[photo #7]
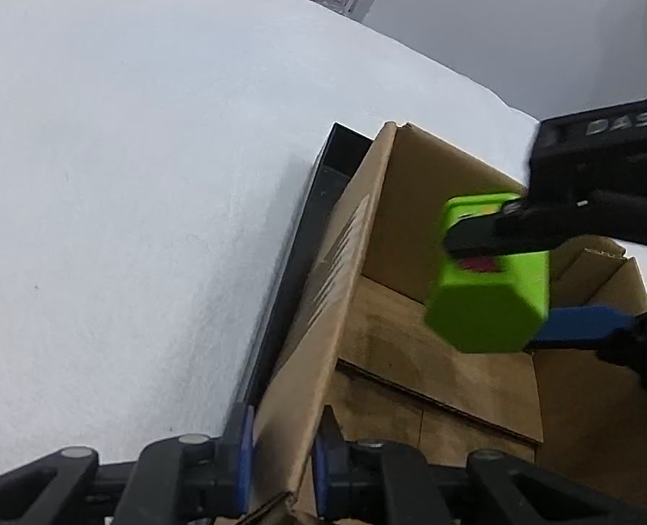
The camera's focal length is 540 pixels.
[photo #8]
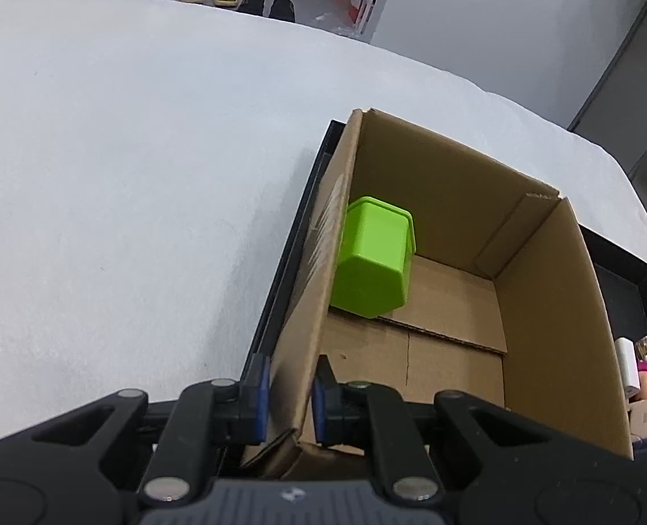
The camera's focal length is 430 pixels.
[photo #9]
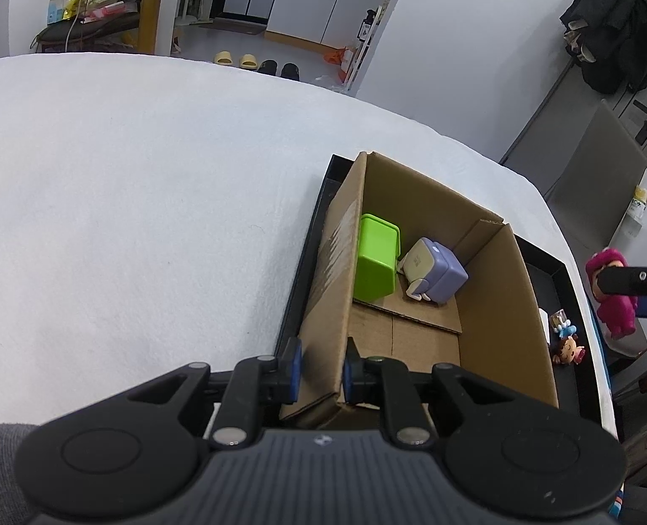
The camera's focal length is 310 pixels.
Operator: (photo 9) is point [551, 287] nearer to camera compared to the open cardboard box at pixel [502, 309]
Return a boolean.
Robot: false
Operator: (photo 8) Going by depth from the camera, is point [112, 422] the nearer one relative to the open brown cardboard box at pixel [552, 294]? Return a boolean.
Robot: true
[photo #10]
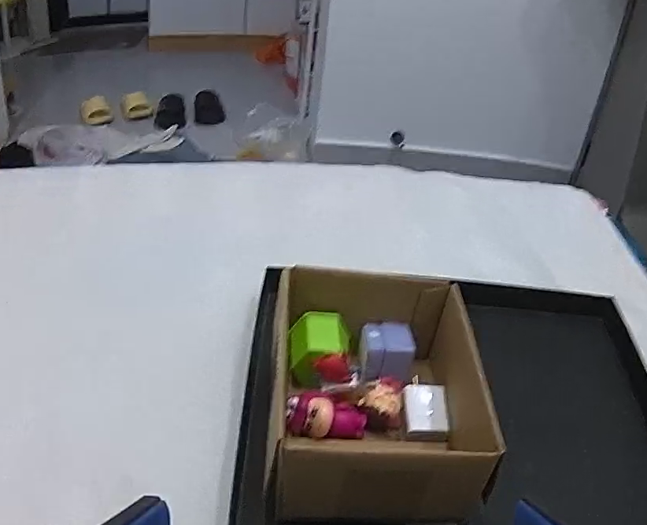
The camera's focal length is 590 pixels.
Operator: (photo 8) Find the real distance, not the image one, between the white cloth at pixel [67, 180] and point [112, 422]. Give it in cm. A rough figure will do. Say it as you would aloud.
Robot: twenty-five centimetres
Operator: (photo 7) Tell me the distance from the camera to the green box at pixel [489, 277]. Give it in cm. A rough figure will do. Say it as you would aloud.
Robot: eighteen centimetres
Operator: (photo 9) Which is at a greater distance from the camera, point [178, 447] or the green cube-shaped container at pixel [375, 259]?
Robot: the green cube-shaped container at pixel [375, 259]
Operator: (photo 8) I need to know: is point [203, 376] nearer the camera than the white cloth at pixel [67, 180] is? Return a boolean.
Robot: true
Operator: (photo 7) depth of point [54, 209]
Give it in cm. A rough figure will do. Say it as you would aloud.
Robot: twenty-four centimetres
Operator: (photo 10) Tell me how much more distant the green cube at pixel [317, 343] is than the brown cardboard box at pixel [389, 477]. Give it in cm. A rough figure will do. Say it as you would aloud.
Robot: twelve centimetres
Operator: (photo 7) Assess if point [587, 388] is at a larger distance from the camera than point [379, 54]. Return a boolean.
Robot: false
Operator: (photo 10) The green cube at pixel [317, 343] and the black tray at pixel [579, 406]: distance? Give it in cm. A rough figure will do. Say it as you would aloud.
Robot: twenty-seven centimetres
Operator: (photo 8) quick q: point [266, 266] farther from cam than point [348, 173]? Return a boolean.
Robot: true
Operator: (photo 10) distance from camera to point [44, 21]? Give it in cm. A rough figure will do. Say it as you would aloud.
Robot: two hundred seventy-six centimetres
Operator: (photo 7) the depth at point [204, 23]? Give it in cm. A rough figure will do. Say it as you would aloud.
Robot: forty-three centimetres
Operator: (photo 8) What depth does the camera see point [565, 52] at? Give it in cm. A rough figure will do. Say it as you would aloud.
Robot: one hundred twenty-three centimetres
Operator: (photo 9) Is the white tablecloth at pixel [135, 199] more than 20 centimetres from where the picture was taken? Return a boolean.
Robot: true
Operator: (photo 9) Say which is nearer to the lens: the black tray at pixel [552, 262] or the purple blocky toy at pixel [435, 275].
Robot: the purple blocky toy
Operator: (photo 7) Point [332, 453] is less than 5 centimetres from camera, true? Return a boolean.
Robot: false
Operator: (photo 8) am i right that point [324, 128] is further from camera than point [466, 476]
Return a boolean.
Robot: true
